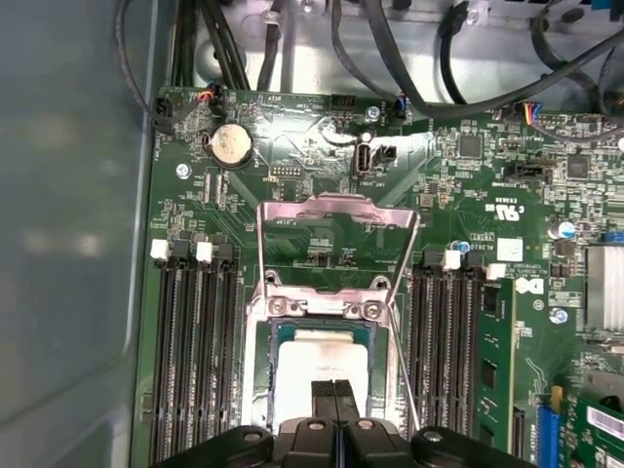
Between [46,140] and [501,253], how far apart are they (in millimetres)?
200

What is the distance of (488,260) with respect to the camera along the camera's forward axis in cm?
19.8

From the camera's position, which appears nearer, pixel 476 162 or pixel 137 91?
pixel 137 91

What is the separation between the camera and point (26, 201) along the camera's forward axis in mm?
111

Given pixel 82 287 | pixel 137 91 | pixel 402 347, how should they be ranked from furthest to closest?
pixel 402 347, pixel 137 91, pixel 82 287

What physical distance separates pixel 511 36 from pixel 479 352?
0.18 metres

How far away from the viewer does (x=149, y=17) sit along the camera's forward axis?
0.19m

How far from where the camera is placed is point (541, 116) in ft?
0.67

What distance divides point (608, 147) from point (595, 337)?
10.0 centimetres

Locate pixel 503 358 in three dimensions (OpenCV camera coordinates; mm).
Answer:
(85, 53, 168)

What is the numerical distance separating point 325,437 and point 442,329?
4.33 inches

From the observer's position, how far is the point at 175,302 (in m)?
0.19

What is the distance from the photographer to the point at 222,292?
18.9 centimetres

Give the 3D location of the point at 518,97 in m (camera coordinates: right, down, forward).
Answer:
(0.104, -0.070, 0.191)

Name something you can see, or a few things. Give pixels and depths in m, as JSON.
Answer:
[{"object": "socket", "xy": [261, 310], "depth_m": 0.190}, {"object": "motherboard", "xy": [458, 175], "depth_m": 0.199}, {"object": "round coin battery", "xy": [232, 145], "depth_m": 0.190}, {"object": "cpu", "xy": [304, 369], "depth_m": 0.183}]

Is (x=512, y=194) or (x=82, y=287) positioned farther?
(x=512, y=194)

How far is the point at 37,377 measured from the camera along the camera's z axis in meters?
0.12

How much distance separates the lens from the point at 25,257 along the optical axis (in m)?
0.11
